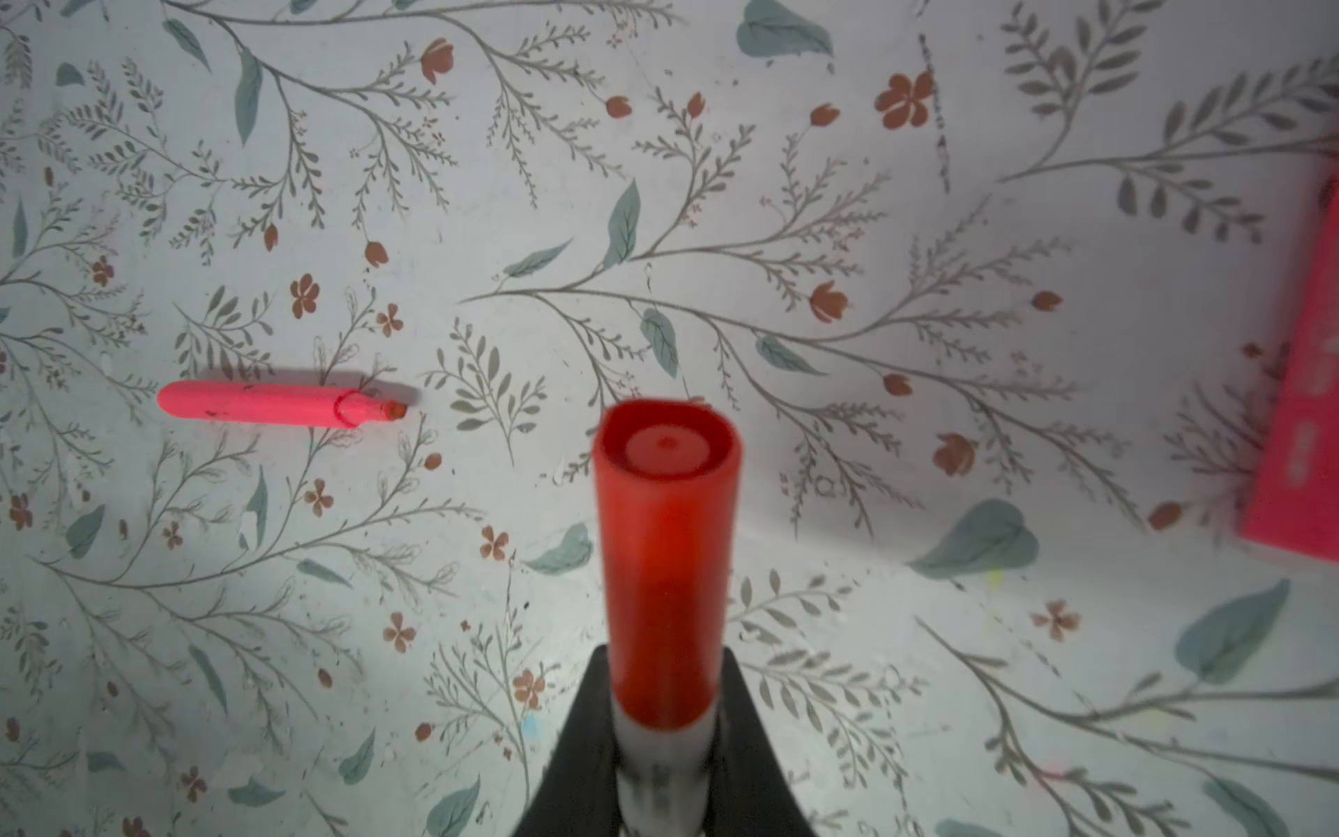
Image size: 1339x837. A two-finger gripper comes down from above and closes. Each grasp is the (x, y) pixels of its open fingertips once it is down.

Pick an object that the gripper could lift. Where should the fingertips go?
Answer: [[290, 451], [294, 358]]

